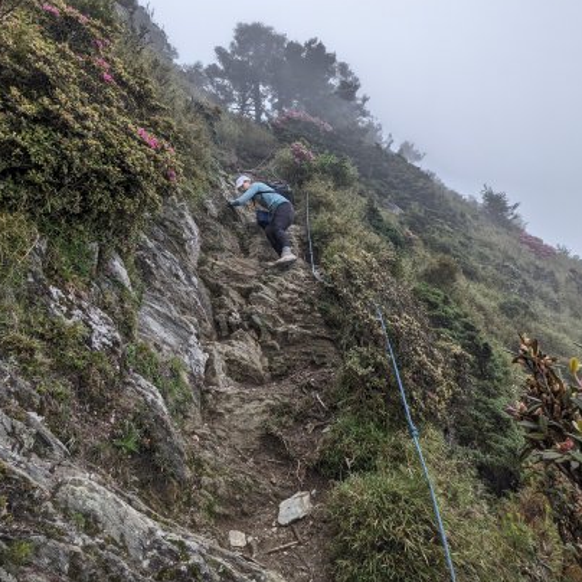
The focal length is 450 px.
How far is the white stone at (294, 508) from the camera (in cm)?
391.2
